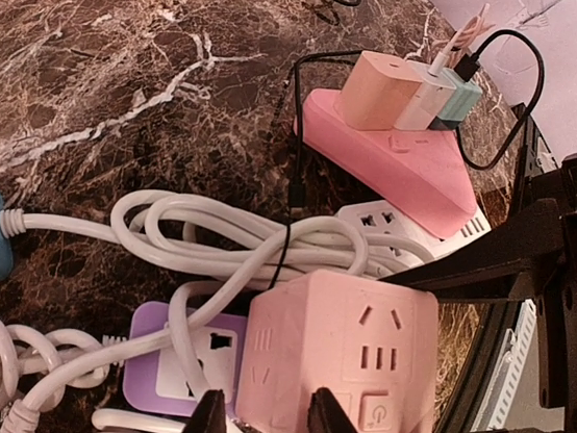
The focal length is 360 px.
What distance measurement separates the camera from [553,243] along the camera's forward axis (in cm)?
9.2

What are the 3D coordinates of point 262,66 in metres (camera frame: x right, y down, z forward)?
(-0.017, -0.109, 0.243)

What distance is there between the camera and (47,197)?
15.4 centimetres

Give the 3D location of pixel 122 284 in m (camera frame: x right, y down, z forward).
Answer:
(-0.084, 0.035, 0.165)

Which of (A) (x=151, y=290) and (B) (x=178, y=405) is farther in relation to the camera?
(A) (x=151, y=290)

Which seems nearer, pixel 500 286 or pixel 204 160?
pixel 500 286

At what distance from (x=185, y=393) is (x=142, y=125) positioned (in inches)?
5.71

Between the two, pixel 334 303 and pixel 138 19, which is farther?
pixel 138 19

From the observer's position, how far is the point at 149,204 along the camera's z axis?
164 mm

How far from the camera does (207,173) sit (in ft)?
0.667

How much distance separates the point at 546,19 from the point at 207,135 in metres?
0.568

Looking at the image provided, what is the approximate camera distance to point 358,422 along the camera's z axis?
10.0 cm

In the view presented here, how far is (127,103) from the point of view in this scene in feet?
0.613

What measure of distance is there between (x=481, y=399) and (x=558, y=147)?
0.521 m

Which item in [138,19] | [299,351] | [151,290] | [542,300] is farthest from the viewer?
[138,19]

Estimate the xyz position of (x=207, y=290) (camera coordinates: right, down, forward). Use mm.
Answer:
(-37, 34, 160)

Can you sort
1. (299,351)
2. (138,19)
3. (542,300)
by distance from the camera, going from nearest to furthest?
(299,351), (542,300), (138,19)

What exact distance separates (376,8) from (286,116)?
0.216 meters

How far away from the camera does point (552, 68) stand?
45.7 cm

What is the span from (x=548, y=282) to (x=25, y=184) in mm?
250

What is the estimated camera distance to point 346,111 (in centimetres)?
20.7

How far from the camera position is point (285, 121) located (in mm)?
241

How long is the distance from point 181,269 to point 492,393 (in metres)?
0.341
